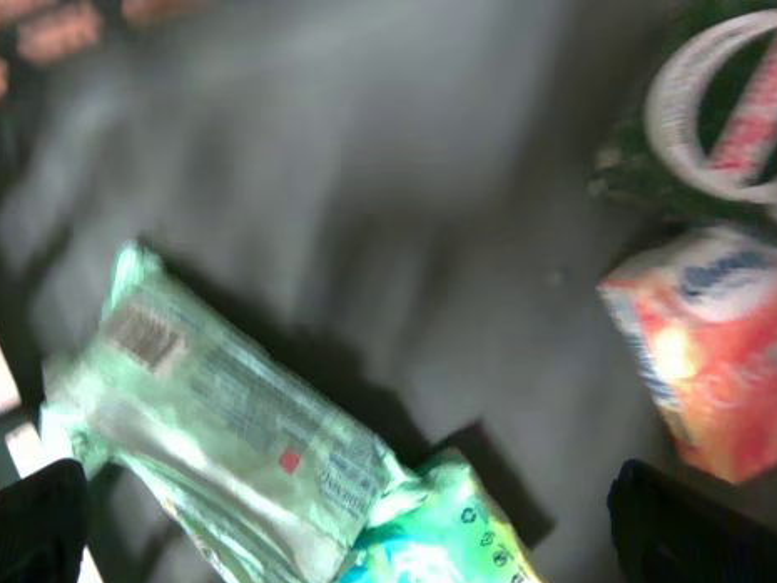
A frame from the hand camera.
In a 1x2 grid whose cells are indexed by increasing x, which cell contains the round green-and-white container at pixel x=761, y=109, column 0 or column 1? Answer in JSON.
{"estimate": "column 1"}
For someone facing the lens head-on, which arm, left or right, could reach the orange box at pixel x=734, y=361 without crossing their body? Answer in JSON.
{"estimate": "left"}
